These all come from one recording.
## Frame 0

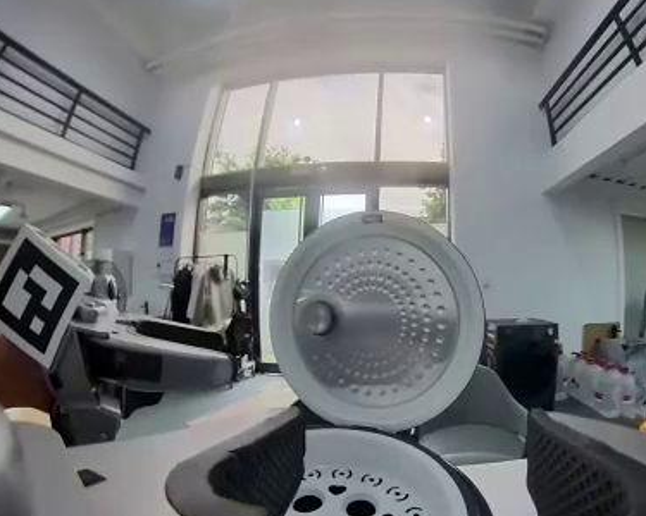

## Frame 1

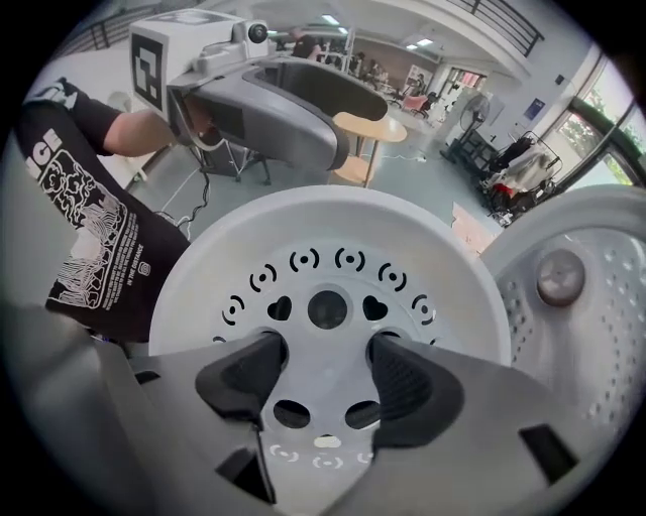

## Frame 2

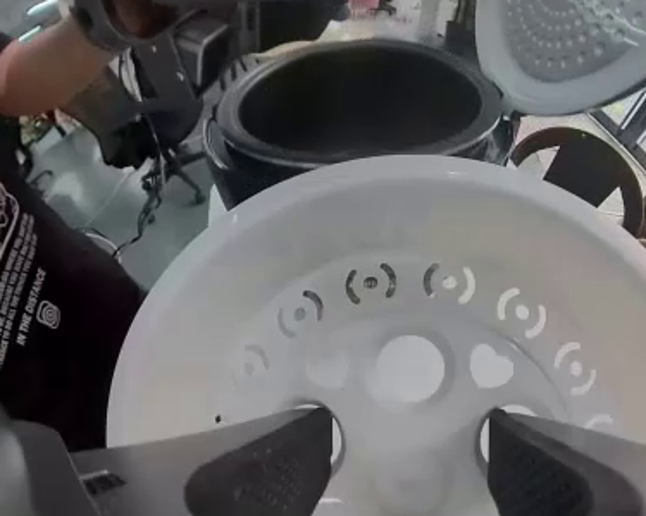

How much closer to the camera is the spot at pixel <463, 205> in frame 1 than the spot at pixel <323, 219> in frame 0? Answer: 194cm
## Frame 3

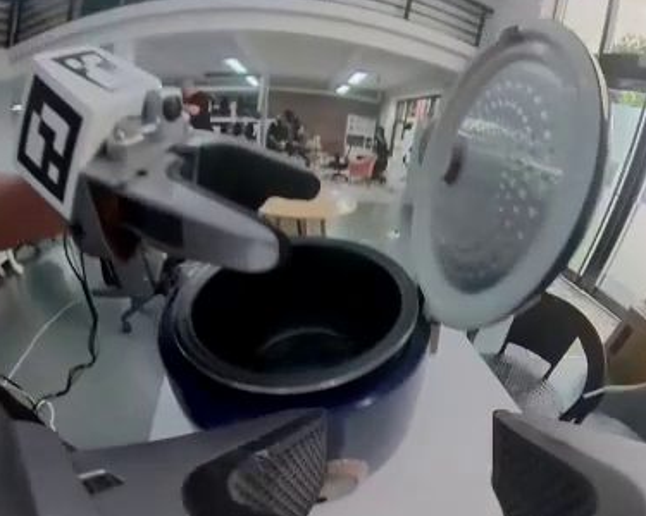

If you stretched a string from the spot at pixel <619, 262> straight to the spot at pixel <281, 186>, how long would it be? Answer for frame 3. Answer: ~382cm
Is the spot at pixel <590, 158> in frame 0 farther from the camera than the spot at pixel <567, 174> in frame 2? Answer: Yes
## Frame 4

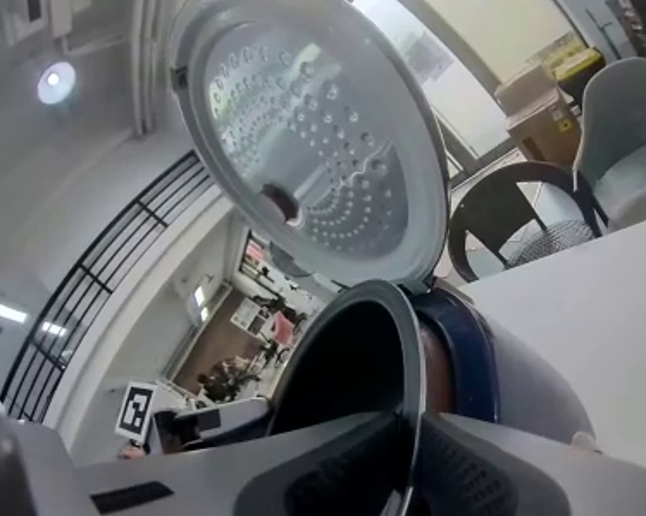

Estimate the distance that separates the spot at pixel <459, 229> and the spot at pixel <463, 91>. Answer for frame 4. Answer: ~273cm
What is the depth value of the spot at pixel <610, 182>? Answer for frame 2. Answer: ~61cm
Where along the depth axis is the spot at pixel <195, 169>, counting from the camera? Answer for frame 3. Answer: ~22cm
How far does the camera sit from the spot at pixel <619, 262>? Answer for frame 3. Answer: ~183cm
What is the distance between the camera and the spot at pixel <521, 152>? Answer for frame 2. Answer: ~77cm
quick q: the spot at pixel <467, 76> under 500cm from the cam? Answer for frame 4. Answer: Yes
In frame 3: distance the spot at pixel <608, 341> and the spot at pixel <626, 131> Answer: ~266cm
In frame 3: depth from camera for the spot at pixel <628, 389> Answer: ~39cm
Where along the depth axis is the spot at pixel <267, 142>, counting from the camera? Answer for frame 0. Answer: ~445cm
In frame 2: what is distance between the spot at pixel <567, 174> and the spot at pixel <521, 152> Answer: ~26cm
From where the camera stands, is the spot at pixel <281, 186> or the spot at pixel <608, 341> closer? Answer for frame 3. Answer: The spot at pixel <281, 186>
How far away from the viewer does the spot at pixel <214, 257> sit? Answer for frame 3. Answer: ~16cm
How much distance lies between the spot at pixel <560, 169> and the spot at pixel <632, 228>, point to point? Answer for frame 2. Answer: ~39cm
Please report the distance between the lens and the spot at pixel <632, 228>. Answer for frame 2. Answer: ~54cm
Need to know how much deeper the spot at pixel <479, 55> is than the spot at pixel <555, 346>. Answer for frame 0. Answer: ~155cm
